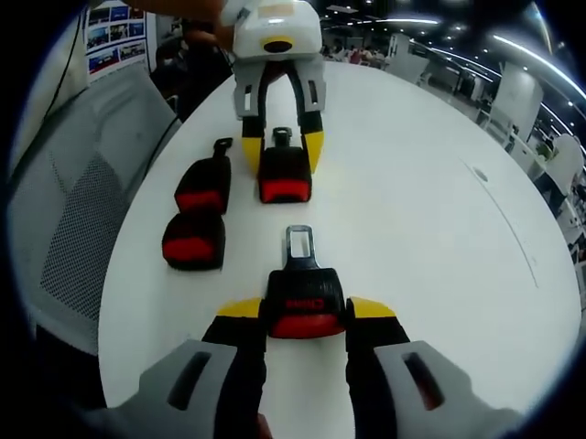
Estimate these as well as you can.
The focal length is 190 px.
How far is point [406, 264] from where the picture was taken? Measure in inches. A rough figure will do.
The depth is 6 in.
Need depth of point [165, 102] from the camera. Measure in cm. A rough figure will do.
28 cm from the camera.
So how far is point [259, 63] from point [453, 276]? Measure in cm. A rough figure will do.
I get 28 cm.
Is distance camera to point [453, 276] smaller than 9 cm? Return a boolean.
false
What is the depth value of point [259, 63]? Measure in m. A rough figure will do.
It's roughly 0.14 m from the lens.
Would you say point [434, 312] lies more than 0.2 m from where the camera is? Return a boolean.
false
